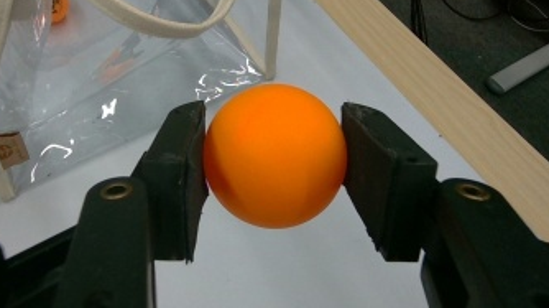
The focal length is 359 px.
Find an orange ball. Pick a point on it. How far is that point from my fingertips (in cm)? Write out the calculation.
Where the fingertips would meet: at (272, 130), depth ≈ 11.2 cm
Orange ball: at (275, 155), depth ≈ 8.0 cm
Ahead = object depth − fingertip depth = 8.0 − 11.2 = -3.2 cm
Right of the fingertips ≈ -0.2 cm
Down from the fingertips ≈ 0.4 cm
Total distance = √(ahead² + right² + down²) = √((-3.2)² + (-0.2)² + 0.4²) = 3.2 cm
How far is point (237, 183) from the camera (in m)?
0.082
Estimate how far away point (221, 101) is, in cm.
33.2
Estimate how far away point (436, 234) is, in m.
0.068
